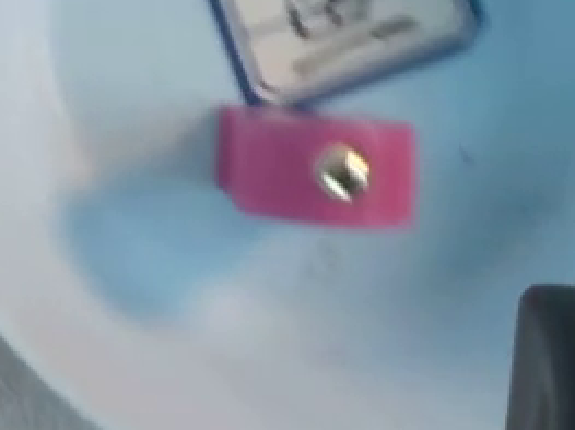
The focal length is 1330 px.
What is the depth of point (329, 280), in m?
0.19
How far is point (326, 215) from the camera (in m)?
0.15
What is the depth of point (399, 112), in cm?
19.3
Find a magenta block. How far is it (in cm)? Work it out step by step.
Pixel: (272, 151)
Edges: (309, 221), (322, 117)
Span in the image = sqrt((322 - 309)^2 + (221 - 117)^2) = 105 px
Actual span ≈ 1.2 cm
Distance from the camera = focal length * actual span / span in the image = 1330 * 1.2 / 105 = 15.2 cm
